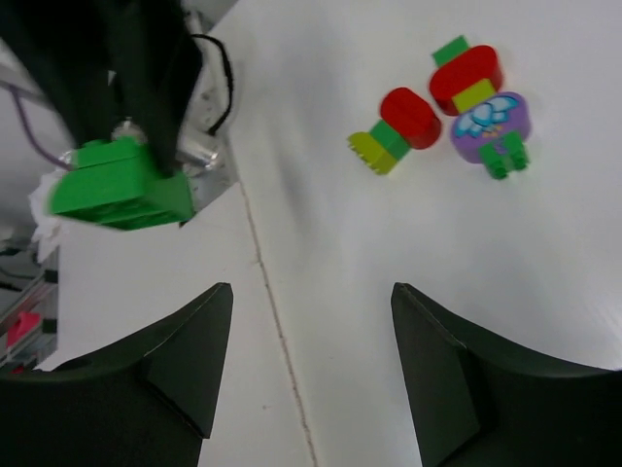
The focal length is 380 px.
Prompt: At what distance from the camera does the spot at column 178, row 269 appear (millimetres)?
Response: 558

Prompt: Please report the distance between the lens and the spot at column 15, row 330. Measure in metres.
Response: 0.815

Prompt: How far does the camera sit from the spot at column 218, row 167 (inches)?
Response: 21.8

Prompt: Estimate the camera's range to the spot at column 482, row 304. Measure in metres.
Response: 0.316

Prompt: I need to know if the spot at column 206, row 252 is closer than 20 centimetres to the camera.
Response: no

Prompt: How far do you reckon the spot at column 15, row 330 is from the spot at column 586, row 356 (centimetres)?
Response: 101.2

